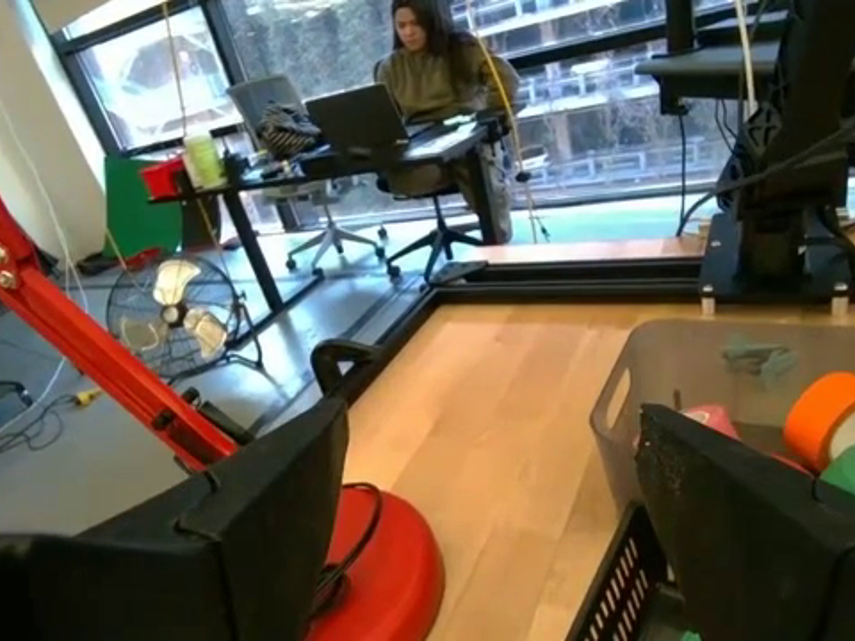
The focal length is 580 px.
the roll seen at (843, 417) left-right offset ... Right by 0.22 meters.
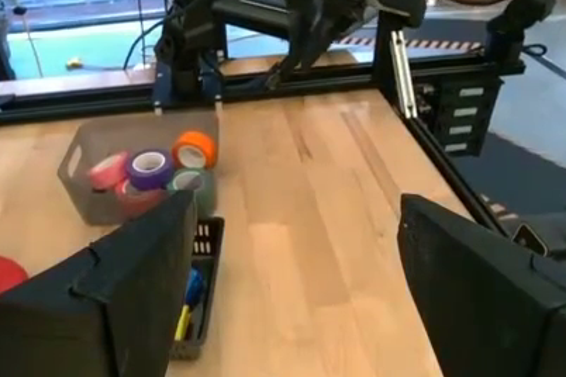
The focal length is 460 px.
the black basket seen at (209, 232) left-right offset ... Left by 0.06 meters.
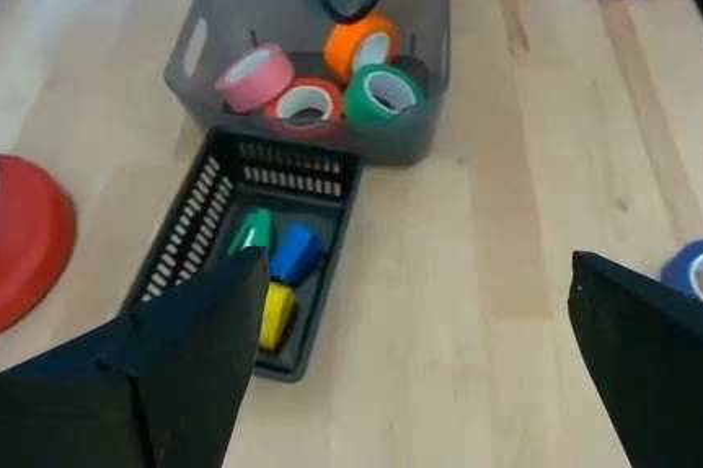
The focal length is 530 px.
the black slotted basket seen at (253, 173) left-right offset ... Left by 0.09 meters.
